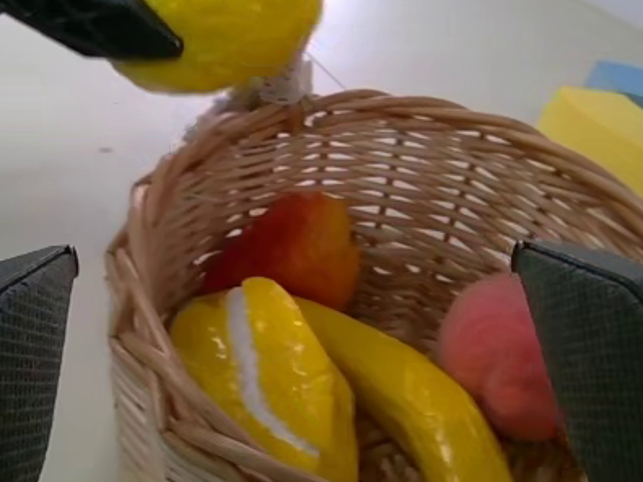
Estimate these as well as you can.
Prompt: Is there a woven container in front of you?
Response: Yes, there is.

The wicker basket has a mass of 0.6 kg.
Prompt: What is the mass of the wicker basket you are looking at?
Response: The wicker basket has a mass of 0.6 kg.

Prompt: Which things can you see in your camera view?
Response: I can see a wicker basket, a banana, a red-orange fruit, a pinkish-red round fruit, yellow objects, a blue object and dark gripper fingers.

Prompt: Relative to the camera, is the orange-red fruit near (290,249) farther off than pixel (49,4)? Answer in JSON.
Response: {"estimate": true}

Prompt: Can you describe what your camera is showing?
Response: A wicker basket holding several colorful fruit-like items sits on a pale surface, with dark gripper fingers at the edges of the view and a few yellow and blue objects outside the basket.

